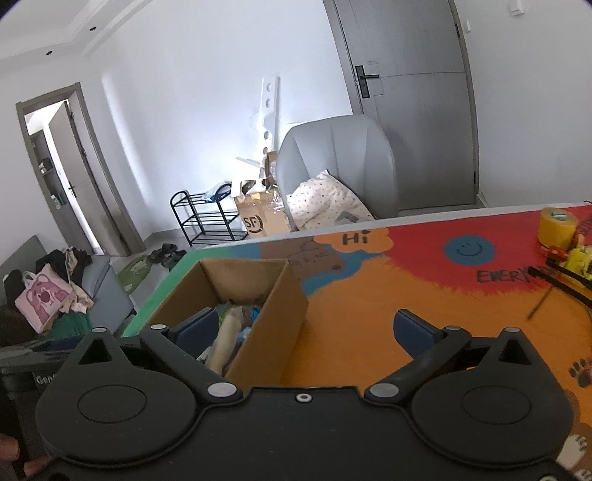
Which is nearer in depth, the surface at <480, 129> or the surface at <356, 302>? Answer in a sentence. Between the surface at <480, 129> and the surface at <356, 302>, the one more in the foreground is the surface at <356, 302>.
How far is the surface at <362, 189> from the surface at <342, 345>? Use centimetres. A rough figure will do. Answer in a sentence. The vector from the surface at <362, 189> to the surface at <342, 345> has a length of 81 centimetres.
In this image, which is closer: the surface at <325, 130> or the surface at <342, 345>? Answer in a sentence. Of the surface at <325, 130> and the surface at <342, 345>, the lower depth value goes to the surface at <342, 345>.
How far off is the surface at <362, 189> from whoever took this picture? Use centimetres. A rough figure will do. Answer in a sentence. In this image, the depth of the surface at <362, 189> is roughly 104 centimetres.
Need depth of the surface at <201, 218> from the camera. Use centimetres. A rough figure will do. Answer in a sentence. The estimated depth of the surface at <201, 218> from the camera is 248 centimetres.
depth of the surface at <108, 72>
Use centimetres. A rough figure will do. Answer in a sentence. Looking through the camera, the surface at <108, 72> is about 177 centimetres away.
